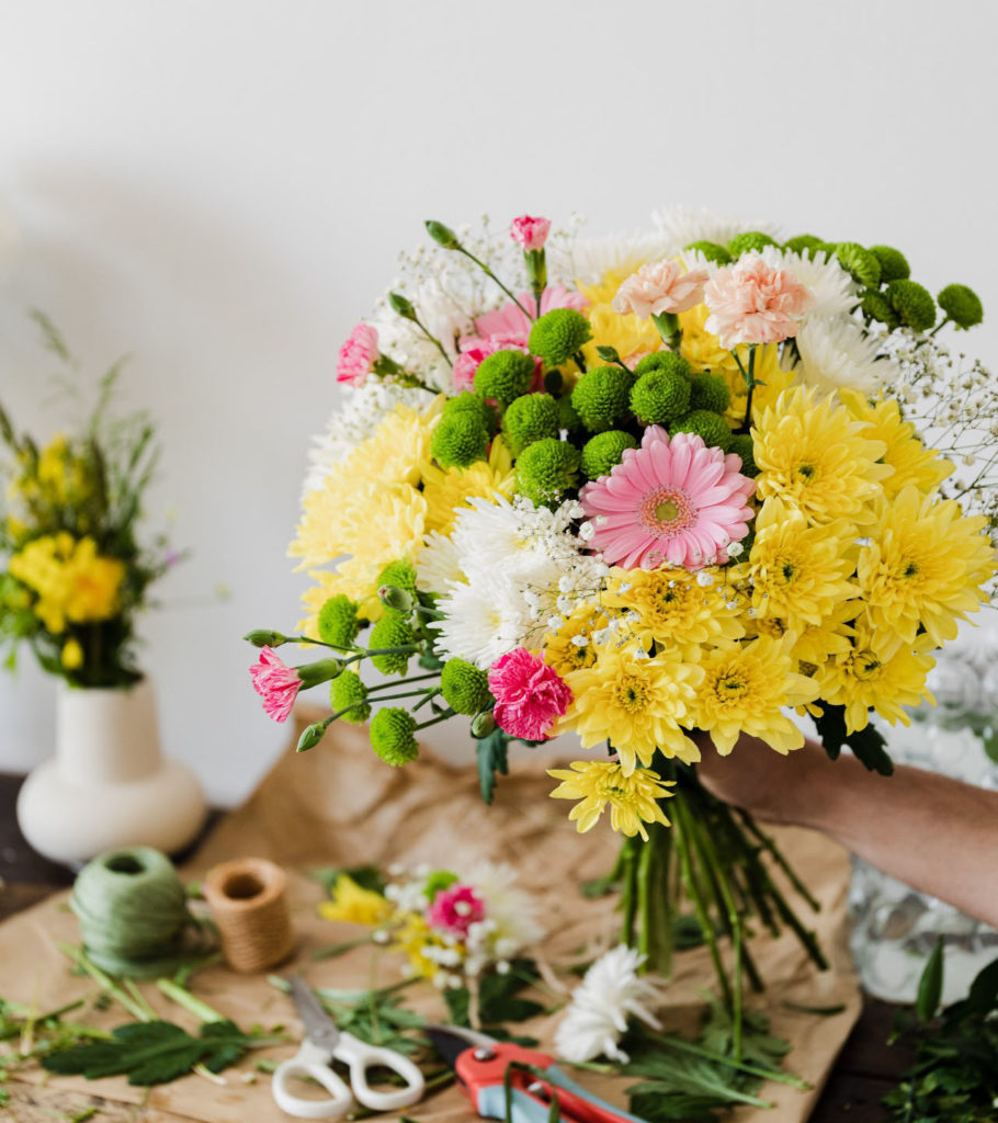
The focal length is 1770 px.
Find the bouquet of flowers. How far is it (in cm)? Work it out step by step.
Location: (646, 526)
Edge pixels: (258, 645), (994, 415)
Size in the image = √((994 - 258)² + (645 - 415)²) = 771 px
True size ≈ 40.3 cm
Distance from the camera = focal length × true size / size in the image = 1770 × 40.3 / 771 = 92.5 cm
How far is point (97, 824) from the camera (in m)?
1.421
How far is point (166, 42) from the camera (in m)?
1.479
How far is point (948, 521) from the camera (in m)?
0.900
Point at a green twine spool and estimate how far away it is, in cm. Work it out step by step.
Location: (132, 912)
Edge pixels: (115, 850), (147, 977)
Size in the image = √((147 - 115)² + (977 - 850)²) = 131 px
True size ≈ 9.2 cm
Distance from the camera = focal length × true size / size in the image = 1770 × 9.2 / 131 = 124.3 cm
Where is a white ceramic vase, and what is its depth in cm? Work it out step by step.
Location: (109, 781)
Edge pixels: (76, 863), (143, 680)
Size in the image = √((143 - 76)² + (863 - 680)²) = 195 px
True size ≈ 16.0 cm
Distance from the camera = focal length × true size / size in the image = 1770 × 16.0 / 195 = 145.2 cm
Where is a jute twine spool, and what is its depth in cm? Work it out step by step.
Location: (250, 914)
Edge pixels: (237, 858), (264, 970)
Size in the image = √((264 - 237)² + (970 - 858)²) = 115 px
True size ≈ 8.1 cm
Distance from the camera = focal length × true size / size in the image = 1770 × 8.1 / 115 = 124.7 cm
